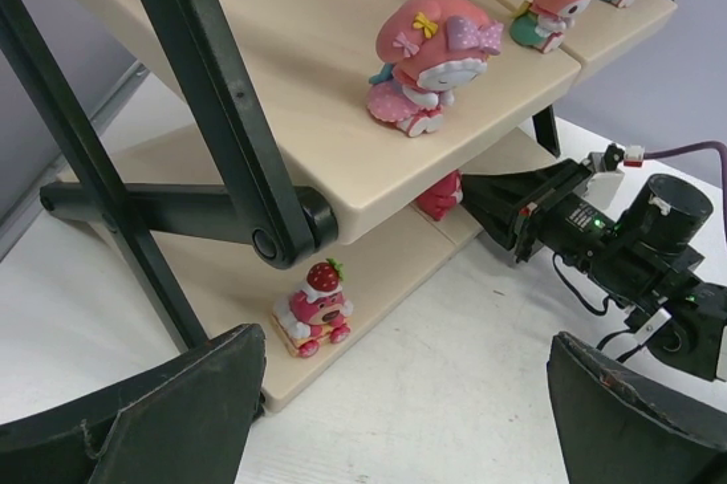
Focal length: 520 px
Input: how much to nudge the hand left or right for the pink toy at 438,43
Report lengths in cm.
Output: Right 0.9 cm
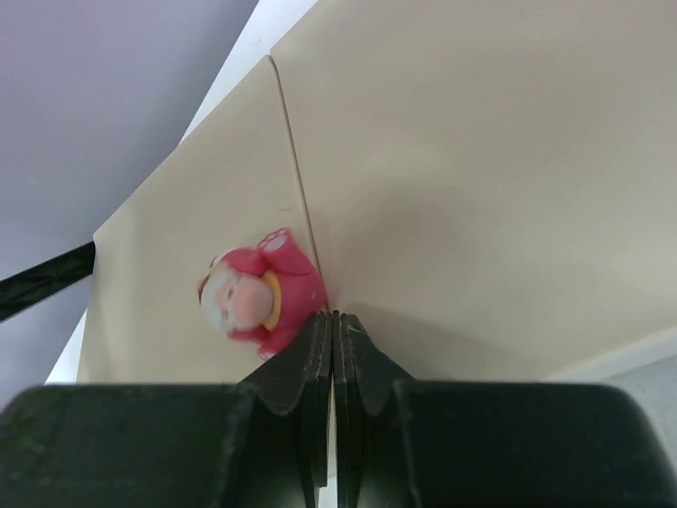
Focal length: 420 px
Input: how much to nudge the hand left or right for the pink toy
Report lengths in cm.
Output: Left 2.4 cm
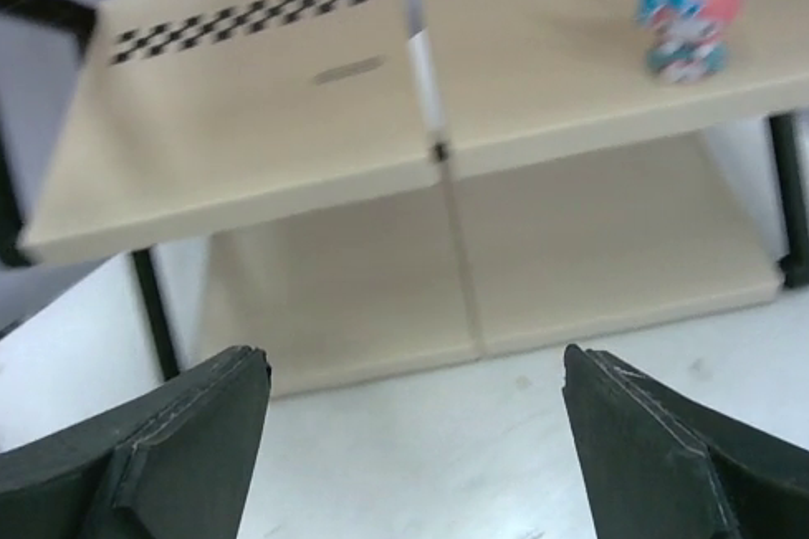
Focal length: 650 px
Input: how much to nudge the hand left or right for the figurine at 692,0
Report lengths in cm.
Output: Right 12.9 cm
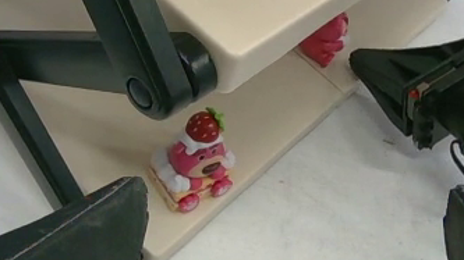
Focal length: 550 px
Input: how much to nudge the hand left or right for the bottom board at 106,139
Report lengths in cm.
Output: Left 14.1 cm
